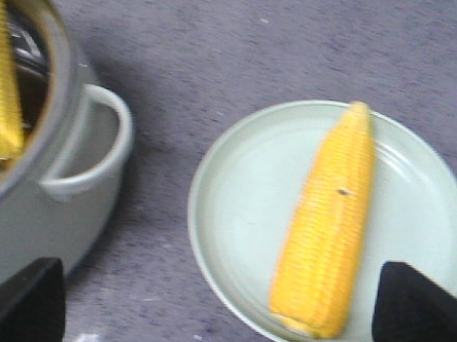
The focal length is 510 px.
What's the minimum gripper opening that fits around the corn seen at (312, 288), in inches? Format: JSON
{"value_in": 1.8}
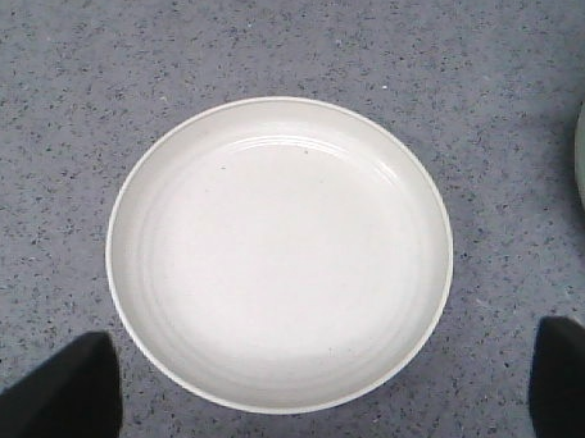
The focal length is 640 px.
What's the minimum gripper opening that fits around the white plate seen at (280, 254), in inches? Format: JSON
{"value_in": 7.5}
